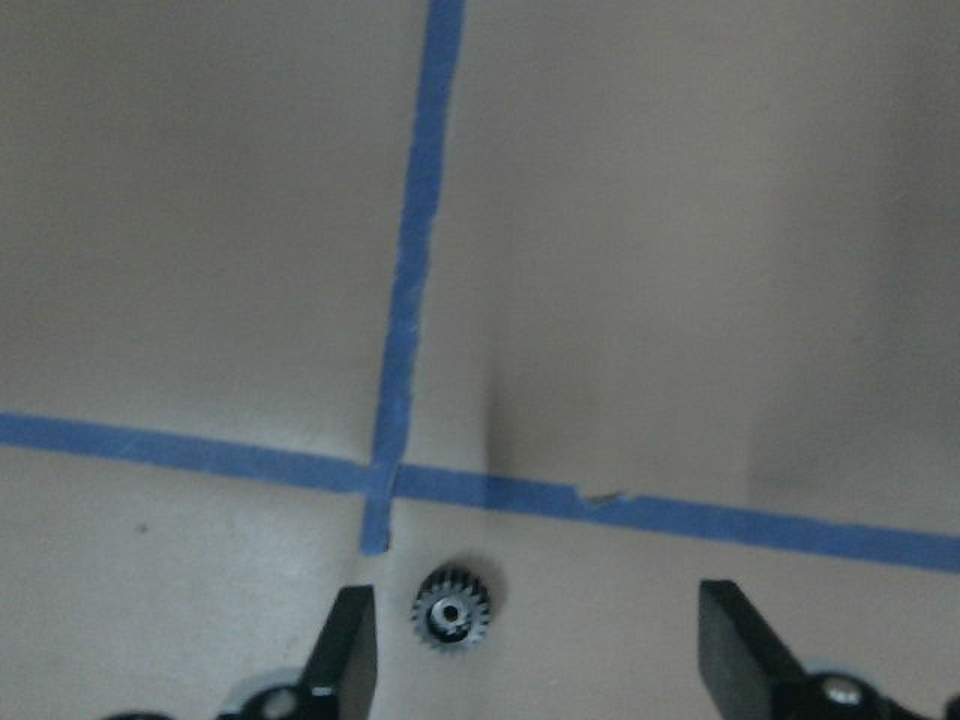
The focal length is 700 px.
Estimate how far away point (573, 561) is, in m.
0.200
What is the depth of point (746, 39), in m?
0.186
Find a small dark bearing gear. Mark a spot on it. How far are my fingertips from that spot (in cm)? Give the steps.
Where the fingertips would meet: at (534, 611), depth ≈ 16.0 cm
Small dark bearing gear: at (452, 606), depth ≈ 20.1 cm
Forward = object depth − fingertip depth = 20.1 − 16.0 = 4.1 cm
Right of the fingertips ≈ -2.1 cm
Down from the fingertips ≈ 1.3 cm
Total distance = √(forward² + right² + down²) = √(4.1² + (-2.1)² + 1.3²) = 4.8 cm
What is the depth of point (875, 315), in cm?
18.9
